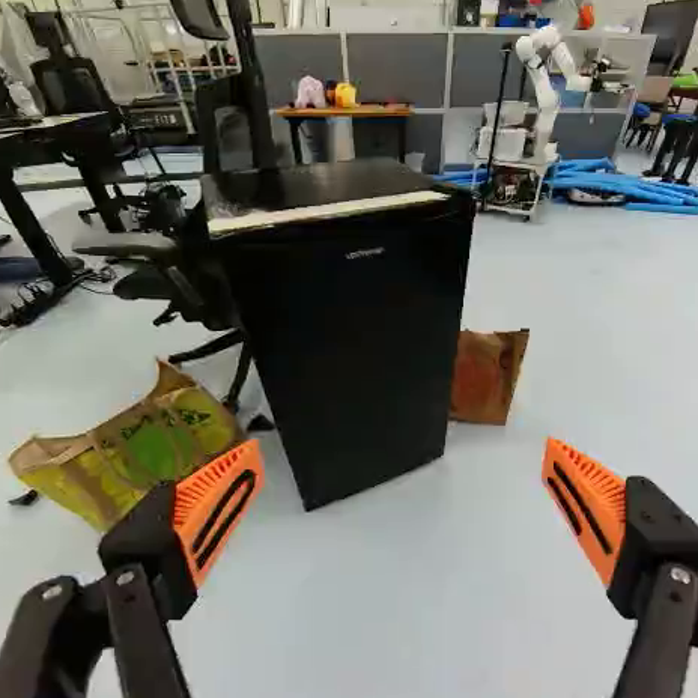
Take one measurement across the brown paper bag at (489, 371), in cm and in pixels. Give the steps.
Real size: about 32.0 cm
Edge pixels: (483, 422), (494, 333)
Size in pixels = sqrt((494 - 483)^2 + (422 - 333)^2) = 90 px
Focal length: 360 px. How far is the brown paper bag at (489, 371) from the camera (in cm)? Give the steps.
Depth = focal length * real size / size in pixels = 360 * 32.0 / 90 = 128.0 cm
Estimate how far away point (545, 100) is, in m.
2.40
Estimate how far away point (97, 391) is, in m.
1.42
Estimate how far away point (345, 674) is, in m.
0.76
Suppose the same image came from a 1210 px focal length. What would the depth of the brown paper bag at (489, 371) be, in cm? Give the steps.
Depth = focal length * real size / size in pixels = 1210 * 32.0 / 90 = 430.2 cm
